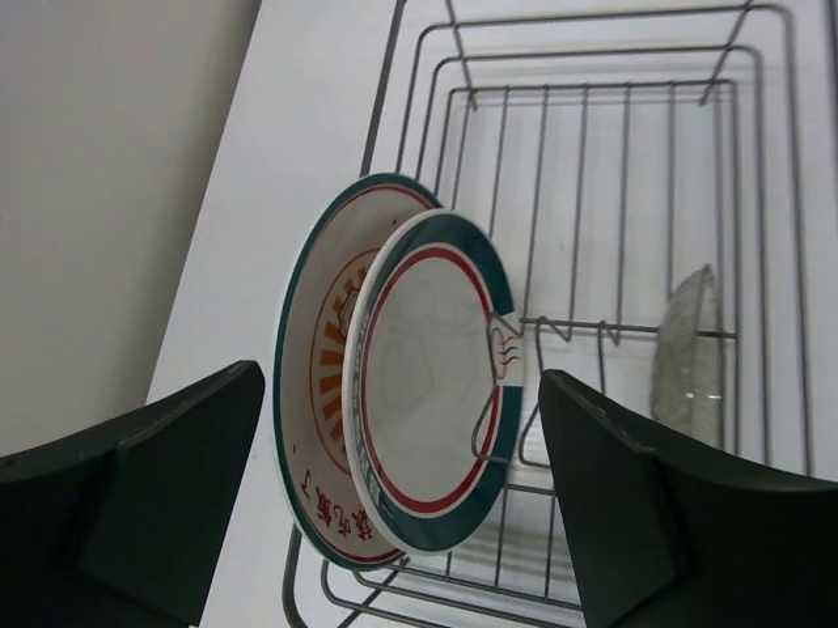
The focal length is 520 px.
Moving forward 4.7 centimetres along where it's aimed, does the hand stay short of the translucent grey plate at pixel <685, 402>?
Answer:
nope
What is the current distance between the fingertips and the dish rack at pixel <626, 160>? I need it in cm.
Answer:
approx. 32.1 centimetres
If I wanted my jaws lined up with the translucent grey plate at pixel <685, 402>, how far would I slide sideways? I need it in cm.
Answer:
right by 11.5 centimetres
